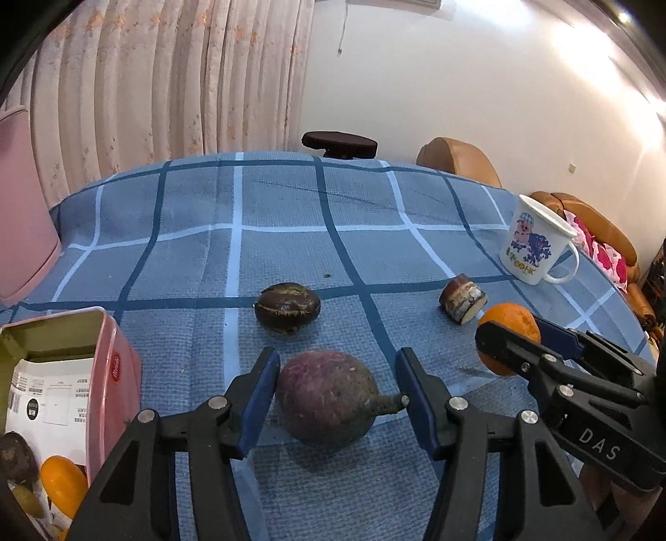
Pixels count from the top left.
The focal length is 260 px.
Q: To get the small dark fruit at 329,399 over to the orange at 514,316, would it have to go right or left in the image?
A: Right.
Q: Is the dark brown fruit at 285,307 too big across to fit between gripper fingers set to 6.8 centimeters?
A: No.
Q: In this photo, which way must the small dark fruit at 329,399 travel vertically to reach the orange at 514,316: up or down?
A: Up.
